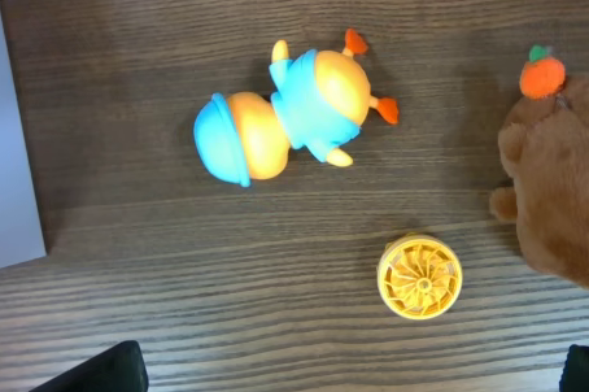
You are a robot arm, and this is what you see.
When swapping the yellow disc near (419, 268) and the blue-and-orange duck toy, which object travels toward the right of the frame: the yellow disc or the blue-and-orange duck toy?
the blue-and-orange duck toy
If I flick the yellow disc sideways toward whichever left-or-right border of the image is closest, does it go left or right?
right
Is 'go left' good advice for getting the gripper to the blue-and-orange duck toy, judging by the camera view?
yes
